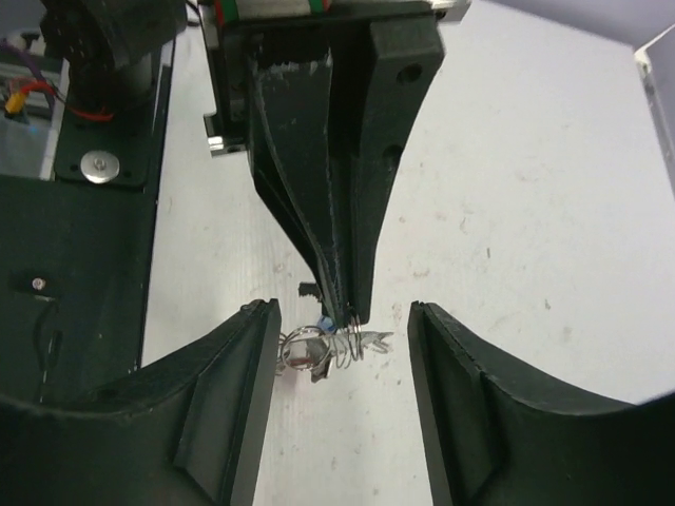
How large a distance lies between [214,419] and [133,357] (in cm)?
31.2

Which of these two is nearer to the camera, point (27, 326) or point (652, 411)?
point (652, 411)

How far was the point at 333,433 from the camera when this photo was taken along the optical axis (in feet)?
1.29

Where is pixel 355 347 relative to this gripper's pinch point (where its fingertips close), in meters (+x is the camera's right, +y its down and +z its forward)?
(0.006, 0.024, 0.055)

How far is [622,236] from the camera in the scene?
1.956 ft

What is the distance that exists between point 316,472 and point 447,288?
0.722 ft

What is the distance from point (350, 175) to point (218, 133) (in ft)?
0.21

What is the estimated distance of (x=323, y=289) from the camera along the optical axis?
0.19 meters

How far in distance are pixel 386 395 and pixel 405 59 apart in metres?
0.35

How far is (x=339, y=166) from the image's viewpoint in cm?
15.7

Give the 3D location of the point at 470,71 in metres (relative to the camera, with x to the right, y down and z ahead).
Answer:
(0.176, -0.240, 0.595)

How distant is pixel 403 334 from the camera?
1.456ft

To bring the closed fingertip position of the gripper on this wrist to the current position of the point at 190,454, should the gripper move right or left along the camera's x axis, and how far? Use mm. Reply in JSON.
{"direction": "left", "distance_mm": 24}

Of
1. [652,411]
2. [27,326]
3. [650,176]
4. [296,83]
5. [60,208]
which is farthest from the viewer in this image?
[650,176]

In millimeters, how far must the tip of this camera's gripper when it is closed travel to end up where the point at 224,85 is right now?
86

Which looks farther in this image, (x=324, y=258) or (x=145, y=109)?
(x=145, y=109)

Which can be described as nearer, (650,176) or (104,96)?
(104,96)

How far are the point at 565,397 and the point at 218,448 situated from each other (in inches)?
2.40

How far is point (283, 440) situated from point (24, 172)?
303mm

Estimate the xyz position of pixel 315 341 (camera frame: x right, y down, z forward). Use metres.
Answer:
(-0.010, 0.039, 0.205)

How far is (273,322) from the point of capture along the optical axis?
0.14 metres

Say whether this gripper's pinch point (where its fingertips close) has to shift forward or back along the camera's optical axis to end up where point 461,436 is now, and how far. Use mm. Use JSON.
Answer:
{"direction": "back", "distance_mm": 66}

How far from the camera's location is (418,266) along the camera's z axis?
1.555 feet

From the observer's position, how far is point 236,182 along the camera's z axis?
43.5 centimetres

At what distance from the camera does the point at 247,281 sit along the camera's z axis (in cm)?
40.9

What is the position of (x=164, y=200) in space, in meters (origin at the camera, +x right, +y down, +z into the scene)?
(-0.153, -0.046, 0.407)

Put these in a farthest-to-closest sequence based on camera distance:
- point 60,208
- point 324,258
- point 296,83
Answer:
point 60,208 → point 324,258 → point 296,83
